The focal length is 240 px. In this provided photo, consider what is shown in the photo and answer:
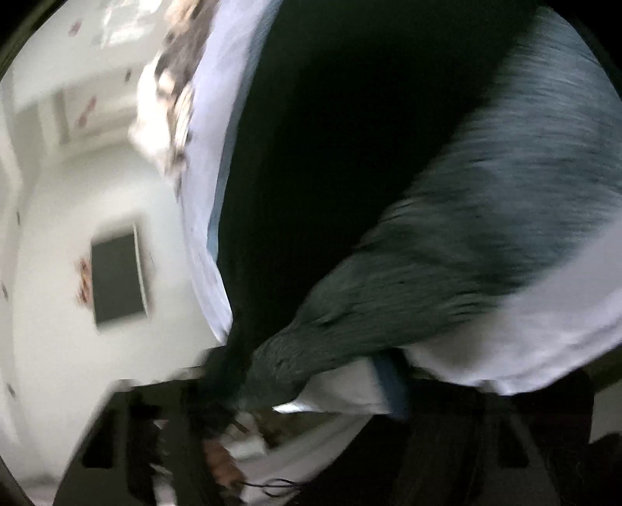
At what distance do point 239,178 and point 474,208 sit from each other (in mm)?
274

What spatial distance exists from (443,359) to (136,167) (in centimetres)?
276.3

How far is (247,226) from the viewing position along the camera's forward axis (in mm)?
282

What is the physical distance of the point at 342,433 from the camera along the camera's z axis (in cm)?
80.3

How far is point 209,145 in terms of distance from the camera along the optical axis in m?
0.392

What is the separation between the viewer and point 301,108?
0.152 metres

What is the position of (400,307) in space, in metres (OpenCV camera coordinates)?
(0.038, 0.017, 0.089)

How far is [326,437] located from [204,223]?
0.935 metres

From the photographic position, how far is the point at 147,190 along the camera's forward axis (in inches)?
71.68

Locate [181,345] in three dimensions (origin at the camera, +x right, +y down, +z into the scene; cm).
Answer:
(-78.4, 51.1, 131.3)

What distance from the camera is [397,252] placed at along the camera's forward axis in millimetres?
89

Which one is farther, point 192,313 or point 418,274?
point 192,313

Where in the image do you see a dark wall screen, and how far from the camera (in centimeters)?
[117,280], 128.3 centimeters

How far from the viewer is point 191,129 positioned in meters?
0.535

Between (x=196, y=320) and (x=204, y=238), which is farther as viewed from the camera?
(x=196, y=320)

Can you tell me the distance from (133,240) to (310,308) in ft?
6.290

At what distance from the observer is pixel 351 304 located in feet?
0.341

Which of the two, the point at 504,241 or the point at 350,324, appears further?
the point at 350,324

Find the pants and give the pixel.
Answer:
(331,156)
